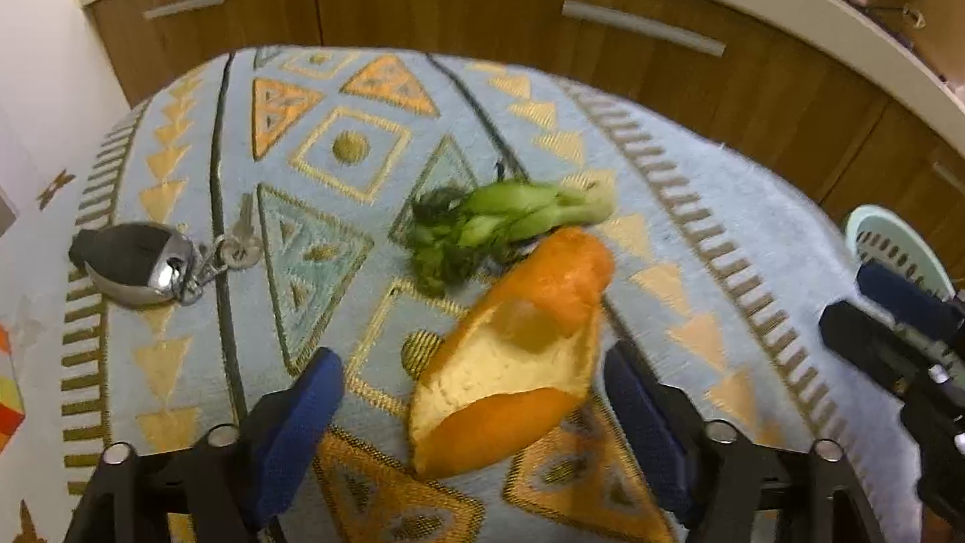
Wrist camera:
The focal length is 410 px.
[request] Tell me if the orange peel is wider than 0.07 meters. Return JSON.
[reply] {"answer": false}
[request] which one closer to camera, the green vegetable scrap or the orange peel? Return JSON.
[reply] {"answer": "orange peel"}
[request] Now find how far the orange peel at x=515, y=357 is from the table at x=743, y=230. Measure in m. No need to be exact. Return JSON.
[reply] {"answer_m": 0.15}
